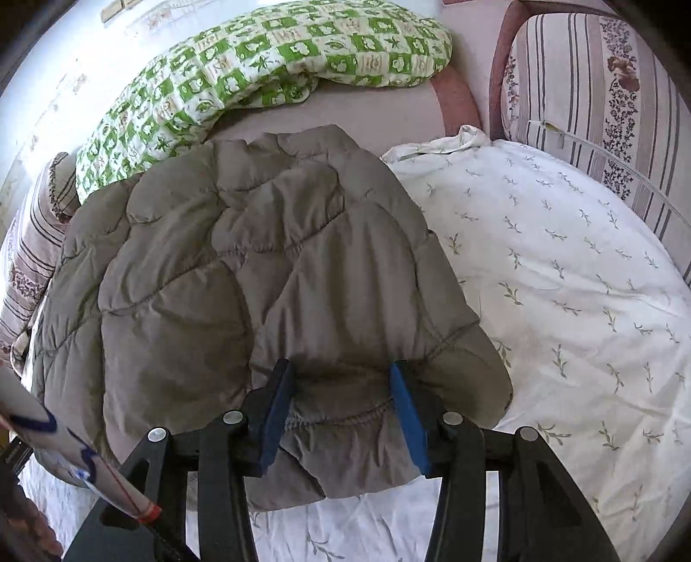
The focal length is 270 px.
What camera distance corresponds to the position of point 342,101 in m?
0.330

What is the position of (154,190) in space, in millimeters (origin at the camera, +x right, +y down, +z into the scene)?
(-158, -91, 170)

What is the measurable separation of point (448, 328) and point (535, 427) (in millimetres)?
98

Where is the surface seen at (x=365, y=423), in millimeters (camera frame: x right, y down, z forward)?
(9, 50, 97)

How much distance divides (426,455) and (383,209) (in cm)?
12.5

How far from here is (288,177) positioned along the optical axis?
167 mm

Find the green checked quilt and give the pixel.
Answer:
(268, 65)

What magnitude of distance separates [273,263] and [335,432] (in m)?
0.085

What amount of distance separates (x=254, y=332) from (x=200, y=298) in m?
0.032

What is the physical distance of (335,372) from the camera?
0.106 m

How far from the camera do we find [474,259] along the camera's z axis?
8.08 inches

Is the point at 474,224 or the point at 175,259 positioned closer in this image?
the point at 175,259

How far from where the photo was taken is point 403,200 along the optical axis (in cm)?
14.9

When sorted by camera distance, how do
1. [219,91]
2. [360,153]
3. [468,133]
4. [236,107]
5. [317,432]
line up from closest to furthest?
[317,432] < [360,153] < [219,91] < [236,107] < [468,133]

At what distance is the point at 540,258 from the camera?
0.190 m

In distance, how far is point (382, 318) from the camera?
4.46 inches

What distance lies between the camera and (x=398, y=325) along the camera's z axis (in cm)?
11.0

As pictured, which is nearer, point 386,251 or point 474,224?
point 386,251
